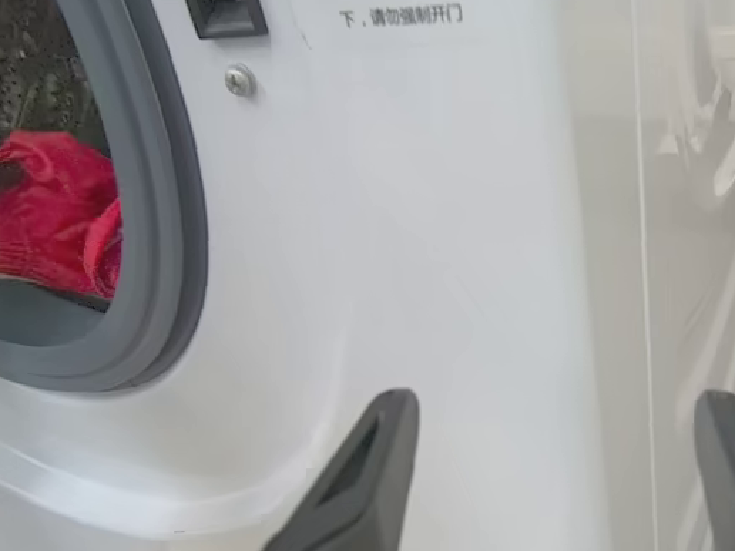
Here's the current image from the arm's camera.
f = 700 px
The camera sees pixel (550,387) at a depth of 17.5 centimetres.
From where the picture was taken, pixel (368,476) is about 8.2 centimetres away.
The Euclidean distance from pixel (550,387) to pixel (368,476) measures 10.4 centimetres.
